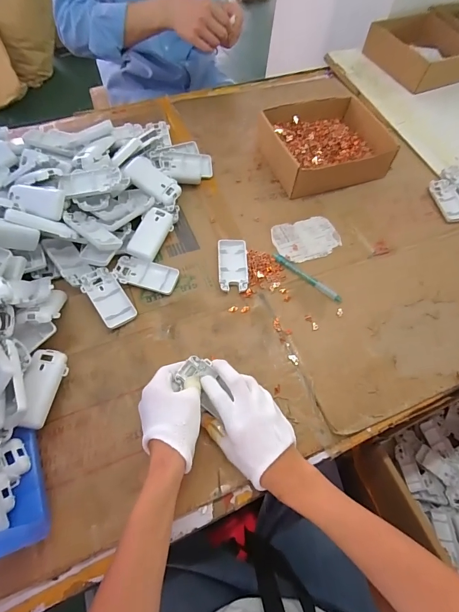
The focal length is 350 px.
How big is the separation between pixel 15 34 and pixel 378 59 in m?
1.64

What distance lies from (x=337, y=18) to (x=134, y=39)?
65.5 cm

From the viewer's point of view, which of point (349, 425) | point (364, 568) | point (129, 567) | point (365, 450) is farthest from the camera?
point (365, 450)

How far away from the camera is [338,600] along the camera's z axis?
0.47 meters

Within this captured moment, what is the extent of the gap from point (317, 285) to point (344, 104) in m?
0.42

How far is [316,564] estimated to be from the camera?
20.15 inches

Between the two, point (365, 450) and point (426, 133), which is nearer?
point (365, 450)

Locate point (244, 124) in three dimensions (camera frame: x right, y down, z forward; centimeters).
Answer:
(3.1, -37.5, 71.3)

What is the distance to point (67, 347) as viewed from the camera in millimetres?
474

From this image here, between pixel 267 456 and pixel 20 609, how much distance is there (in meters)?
0.30

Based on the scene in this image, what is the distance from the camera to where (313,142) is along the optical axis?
26.87 inches

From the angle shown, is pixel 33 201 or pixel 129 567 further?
pixel 33 201

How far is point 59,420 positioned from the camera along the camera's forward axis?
0.43 metres

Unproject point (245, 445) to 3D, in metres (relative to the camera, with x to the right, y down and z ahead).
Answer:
(0.018, 0.154, 0.380)

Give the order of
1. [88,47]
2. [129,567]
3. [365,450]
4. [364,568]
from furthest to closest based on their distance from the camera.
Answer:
[88,47]
[365,450]
[364,568]
[129,567]

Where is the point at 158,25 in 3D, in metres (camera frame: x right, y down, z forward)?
(-0.141, -0.556, 0.685)

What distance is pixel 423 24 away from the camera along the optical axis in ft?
2.76

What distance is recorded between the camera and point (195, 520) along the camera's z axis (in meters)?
0.40

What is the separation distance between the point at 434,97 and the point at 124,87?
0.76 m

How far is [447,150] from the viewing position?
0.74 metres

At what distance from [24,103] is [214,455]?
80.33 inches

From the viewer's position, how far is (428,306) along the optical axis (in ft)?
1.80

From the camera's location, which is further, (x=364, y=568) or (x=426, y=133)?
(x=426, y=133)
